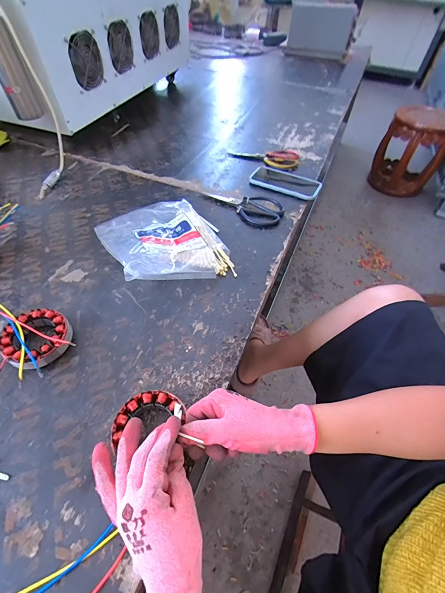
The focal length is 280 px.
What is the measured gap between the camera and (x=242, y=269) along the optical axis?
523 millimetres

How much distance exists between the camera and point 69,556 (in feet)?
0.904

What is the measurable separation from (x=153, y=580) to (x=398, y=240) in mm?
1549

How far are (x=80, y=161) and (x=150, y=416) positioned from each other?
689mm

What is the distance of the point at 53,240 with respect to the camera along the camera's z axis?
564 mm

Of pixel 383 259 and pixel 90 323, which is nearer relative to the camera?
pixel 90 323

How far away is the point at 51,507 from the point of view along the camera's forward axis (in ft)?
0.983

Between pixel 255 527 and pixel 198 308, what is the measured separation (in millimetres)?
649

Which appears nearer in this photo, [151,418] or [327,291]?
[151,418]

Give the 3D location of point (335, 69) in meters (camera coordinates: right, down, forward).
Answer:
(0.516, -1.034, 1.289)

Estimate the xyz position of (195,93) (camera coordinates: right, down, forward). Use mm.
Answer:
(-107, -804, 1119)

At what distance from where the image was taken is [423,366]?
0.442 m

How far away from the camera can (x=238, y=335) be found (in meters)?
0.433

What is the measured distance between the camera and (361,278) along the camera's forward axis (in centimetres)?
123.4

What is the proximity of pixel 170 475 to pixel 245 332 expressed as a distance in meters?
0.218

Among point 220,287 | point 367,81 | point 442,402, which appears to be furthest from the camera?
point 367,81

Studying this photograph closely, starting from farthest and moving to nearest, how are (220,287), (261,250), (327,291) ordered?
(327,291) → (261,250) → (220,287)

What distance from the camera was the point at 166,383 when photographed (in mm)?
387

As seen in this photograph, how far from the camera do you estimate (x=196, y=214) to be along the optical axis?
1.975 feet

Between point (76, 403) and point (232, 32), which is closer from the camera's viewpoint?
point (76, 403)

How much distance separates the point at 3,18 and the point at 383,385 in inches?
38.96

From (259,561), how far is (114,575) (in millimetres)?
605

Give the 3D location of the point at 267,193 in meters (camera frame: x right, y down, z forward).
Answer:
(0.107, -0.244, 0.670)
